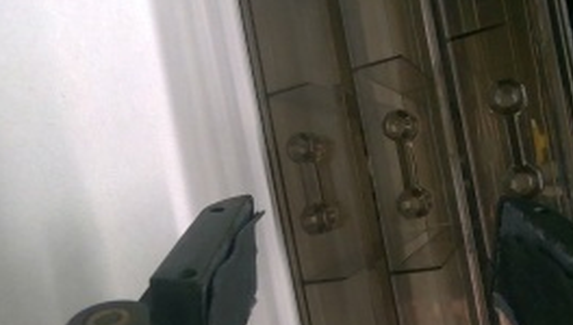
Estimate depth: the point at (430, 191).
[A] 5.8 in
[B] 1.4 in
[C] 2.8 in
A
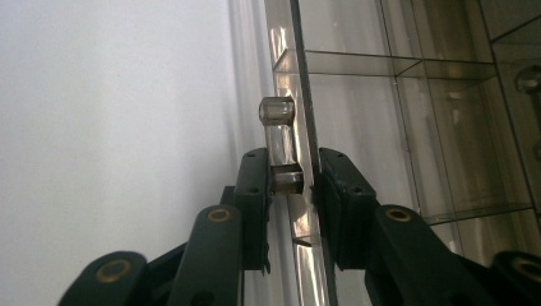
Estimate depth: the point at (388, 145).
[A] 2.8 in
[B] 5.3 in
B
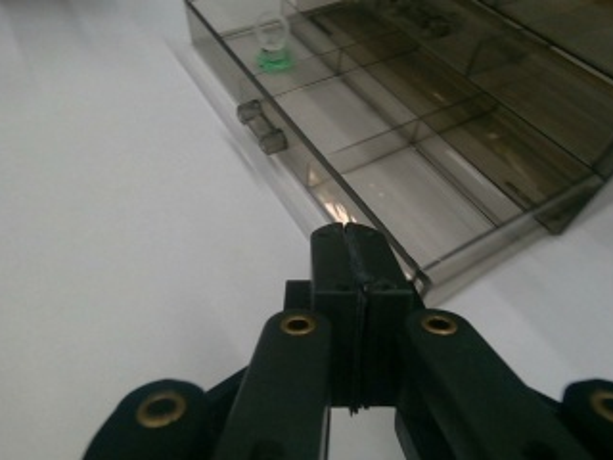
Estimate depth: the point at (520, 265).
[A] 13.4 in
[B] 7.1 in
B
